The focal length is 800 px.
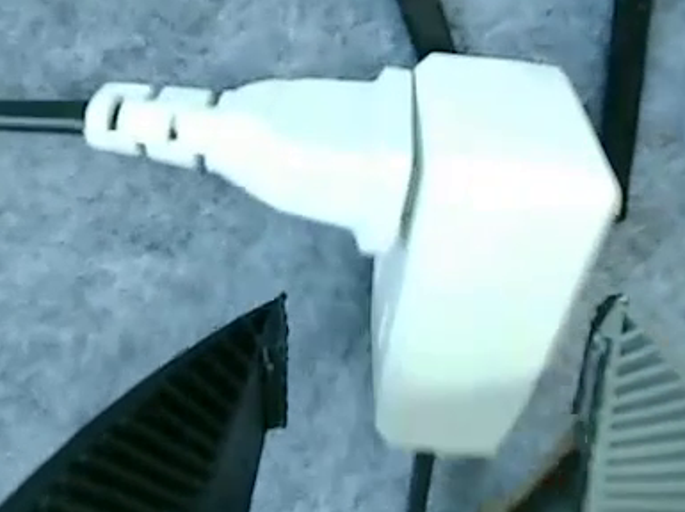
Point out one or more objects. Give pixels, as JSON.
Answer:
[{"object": "white socket", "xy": [474, 251]}]

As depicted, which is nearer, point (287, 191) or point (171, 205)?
point (287, 191)

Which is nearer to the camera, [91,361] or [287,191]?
[287,191]

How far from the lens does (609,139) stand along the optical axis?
117mm

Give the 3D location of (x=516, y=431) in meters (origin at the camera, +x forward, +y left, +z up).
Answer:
(0.148, -0.032, -0.032)

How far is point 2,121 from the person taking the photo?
0.11m

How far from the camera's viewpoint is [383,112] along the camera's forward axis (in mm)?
93

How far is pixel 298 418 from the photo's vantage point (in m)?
0.14

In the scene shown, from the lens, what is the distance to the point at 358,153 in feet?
0.29

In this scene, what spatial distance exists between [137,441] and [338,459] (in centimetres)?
5.9

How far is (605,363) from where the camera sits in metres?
0.11

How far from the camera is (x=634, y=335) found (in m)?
0.11

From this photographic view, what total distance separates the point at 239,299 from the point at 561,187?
6.0 centimetres

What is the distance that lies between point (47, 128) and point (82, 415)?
5.4 cm

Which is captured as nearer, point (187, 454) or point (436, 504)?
point (187, 454)

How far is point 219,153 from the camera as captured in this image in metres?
0.10

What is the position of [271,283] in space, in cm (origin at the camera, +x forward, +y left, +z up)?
(12.7, 1.1, -0.4)

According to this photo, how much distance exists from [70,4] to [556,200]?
66mm
